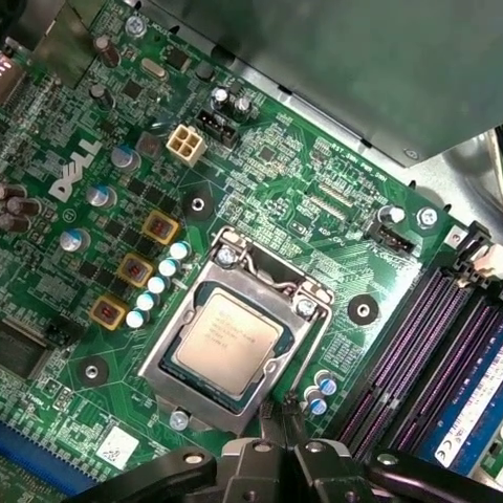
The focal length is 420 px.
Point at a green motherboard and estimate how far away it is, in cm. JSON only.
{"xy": [292, 191], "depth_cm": 16.0}
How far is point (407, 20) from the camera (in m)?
0.095
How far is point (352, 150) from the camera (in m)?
0.161
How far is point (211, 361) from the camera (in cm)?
15.5
